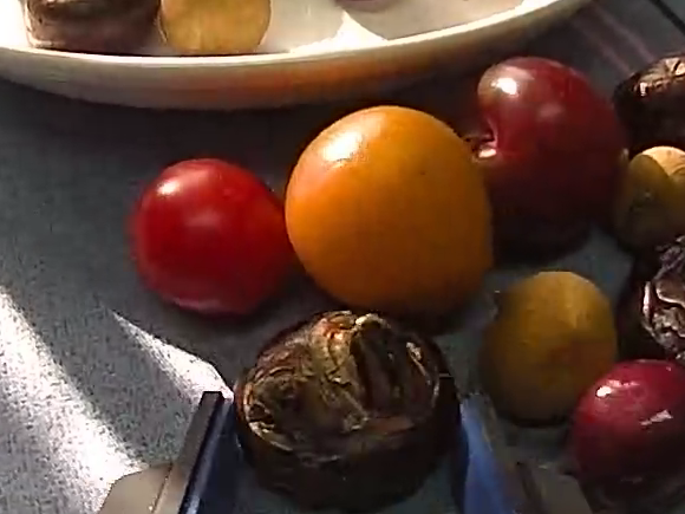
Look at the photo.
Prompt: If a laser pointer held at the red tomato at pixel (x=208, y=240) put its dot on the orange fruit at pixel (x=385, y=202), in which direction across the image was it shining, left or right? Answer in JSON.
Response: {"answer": "right"}

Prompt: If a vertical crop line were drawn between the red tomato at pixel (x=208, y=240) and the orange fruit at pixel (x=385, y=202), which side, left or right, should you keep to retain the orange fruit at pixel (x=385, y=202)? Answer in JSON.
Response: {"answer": "right"}

